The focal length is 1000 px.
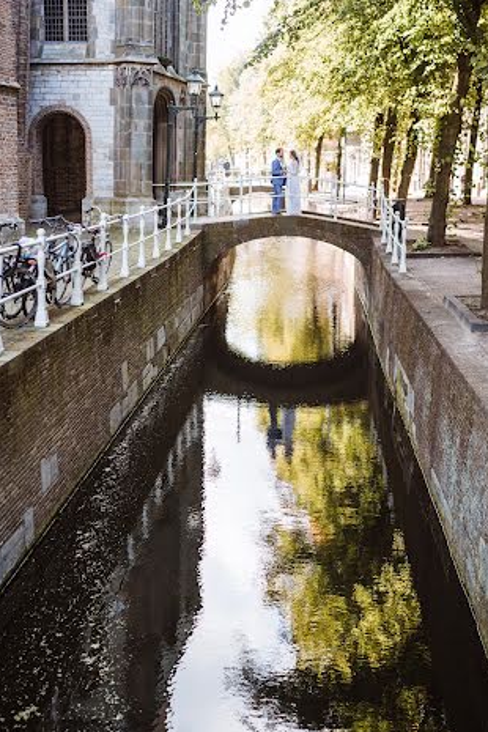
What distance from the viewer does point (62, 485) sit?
10.8 metres

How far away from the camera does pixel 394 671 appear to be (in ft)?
26.5

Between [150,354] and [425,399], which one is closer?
[425,399]

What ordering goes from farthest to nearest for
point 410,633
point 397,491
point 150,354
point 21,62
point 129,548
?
1. point 21,62
2. point 150,354
3. point 397,491
4. point 129,548
5. point 410,633

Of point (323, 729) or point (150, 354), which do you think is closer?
point (323, 729)

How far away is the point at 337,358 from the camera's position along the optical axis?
21.2 metres

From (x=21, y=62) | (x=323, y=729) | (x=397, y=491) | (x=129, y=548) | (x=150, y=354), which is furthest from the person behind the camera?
(x=21, y=62)

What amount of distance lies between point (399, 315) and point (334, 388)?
3603mm

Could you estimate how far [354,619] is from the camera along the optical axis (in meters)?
8.98

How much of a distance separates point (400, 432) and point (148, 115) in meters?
13.4

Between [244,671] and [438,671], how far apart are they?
155 centimetres

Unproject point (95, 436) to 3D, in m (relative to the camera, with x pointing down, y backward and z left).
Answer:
(0.88, -12.45, 1.85)

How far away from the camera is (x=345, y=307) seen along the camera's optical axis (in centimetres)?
2798

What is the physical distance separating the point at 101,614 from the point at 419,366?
560 centimetres

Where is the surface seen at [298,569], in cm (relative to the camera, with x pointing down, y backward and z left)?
(204, -1011, -55)

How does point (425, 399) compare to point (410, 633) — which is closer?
point (410, 633)

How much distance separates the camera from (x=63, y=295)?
11942mm

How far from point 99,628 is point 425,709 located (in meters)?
2.78

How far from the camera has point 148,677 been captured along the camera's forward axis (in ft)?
25.7

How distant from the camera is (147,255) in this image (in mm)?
18376

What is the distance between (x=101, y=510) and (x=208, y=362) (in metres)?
9.12

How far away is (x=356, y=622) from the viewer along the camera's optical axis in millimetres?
8919

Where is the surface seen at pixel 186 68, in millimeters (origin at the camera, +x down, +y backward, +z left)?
(-9048, -30113, 1748)
